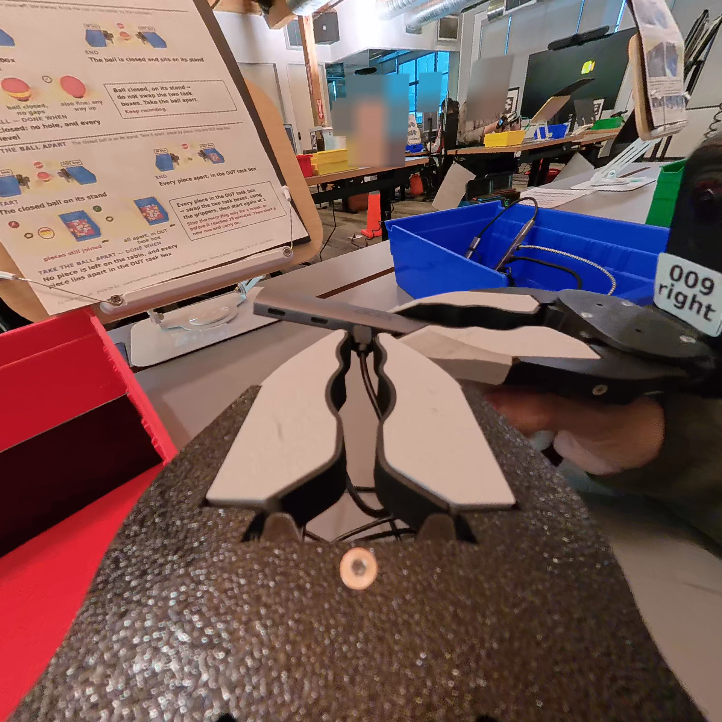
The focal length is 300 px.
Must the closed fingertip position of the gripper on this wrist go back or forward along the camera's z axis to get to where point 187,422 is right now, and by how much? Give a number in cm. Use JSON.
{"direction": "forward", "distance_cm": 15.9}

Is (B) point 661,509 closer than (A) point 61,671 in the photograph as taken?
No

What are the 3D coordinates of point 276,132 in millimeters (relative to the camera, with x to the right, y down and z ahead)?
(-112, -302, 401)

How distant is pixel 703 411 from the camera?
0.154 m

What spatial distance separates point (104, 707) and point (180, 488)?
0.107 ft

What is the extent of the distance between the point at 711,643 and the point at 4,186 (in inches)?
22.65

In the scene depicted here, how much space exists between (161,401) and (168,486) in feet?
1.057

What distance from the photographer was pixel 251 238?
0.374 m

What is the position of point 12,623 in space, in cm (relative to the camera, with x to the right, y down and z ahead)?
(-20.1, 15.2, 17.5)

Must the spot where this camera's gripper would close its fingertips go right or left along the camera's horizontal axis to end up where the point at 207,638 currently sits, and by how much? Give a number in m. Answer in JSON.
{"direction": "left", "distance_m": 0.021}

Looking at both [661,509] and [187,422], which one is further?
[187,422]

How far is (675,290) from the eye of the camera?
0.158 meters

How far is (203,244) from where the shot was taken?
347mm

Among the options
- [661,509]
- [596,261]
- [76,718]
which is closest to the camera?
[76,718]

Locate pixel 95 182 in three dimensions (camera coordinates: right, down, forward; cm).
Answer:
(-26.4, -17.8, 30.1)

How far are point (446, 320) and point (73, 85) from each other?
1.416 feet

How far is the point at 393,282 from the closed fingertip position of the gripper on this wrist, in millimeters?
417

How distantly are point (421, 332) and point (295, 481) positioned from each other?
0.099m

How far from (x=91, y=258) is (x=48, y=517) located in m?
0.230

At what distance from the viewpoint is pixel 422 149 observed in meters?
4.994

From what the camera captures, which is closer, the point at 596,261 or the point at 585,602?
the point at 585,602

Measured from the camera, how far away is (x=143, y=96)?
326 mm

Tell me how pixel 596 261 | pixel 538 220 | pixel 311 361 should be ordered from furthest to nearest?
pixel 538 220 > pixel 596 261 > pixel 311 361

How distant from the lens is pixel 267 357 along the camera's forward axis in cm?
38.3

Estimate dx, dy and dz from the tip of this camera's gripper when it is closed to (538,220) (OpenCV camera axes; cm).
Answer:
(26.4, -19.8, 30.6)

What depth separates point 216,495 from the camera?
0.064 meters

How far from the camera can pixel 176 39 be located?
346mm
